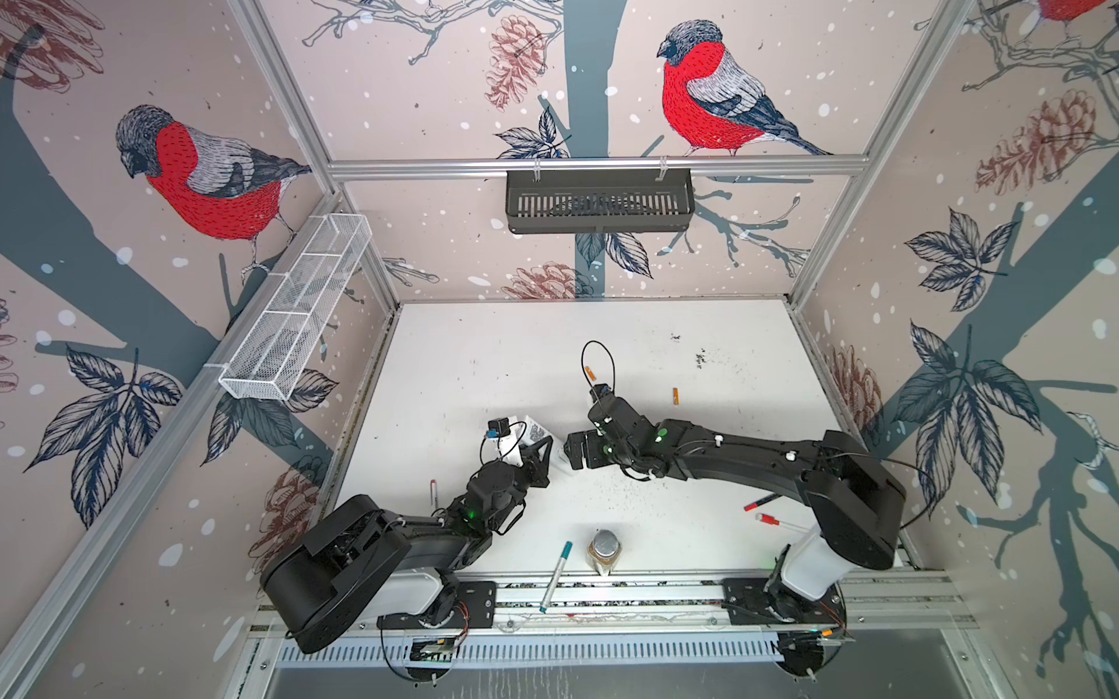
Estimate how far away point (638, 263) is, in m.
1.220
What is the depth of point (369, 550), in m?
0.453
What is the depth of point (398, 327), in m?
1.214
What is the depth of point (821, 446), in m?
0.487
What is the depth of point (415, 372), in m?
1.101
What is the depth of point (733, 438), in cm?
56.3
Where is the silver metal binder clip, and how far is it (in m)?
(605, 547), 0.707 m
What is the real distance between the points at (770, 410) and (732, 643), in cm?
49.6
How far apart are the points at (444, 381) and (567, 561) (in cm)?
52.0
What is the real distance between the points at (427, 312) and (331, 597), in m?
0.919
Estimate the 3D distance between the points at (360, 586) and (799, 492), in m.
0.483
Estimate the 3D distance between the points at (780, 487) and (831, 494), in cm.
7.2
